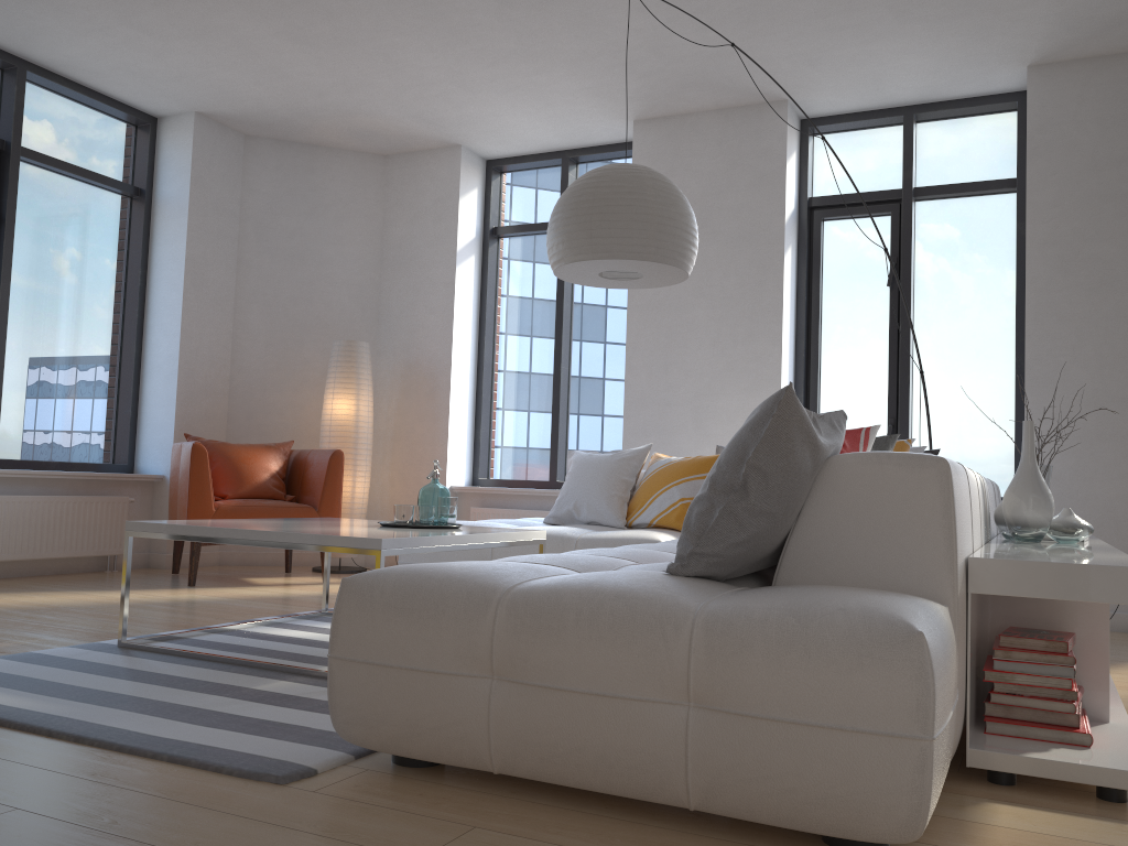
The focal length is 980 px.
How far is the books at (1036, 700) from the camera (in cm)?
239.8
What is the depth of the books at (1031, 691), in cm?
241.2
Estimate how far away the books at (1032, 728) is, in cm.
238.8
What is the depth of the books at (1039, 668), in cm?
241.4
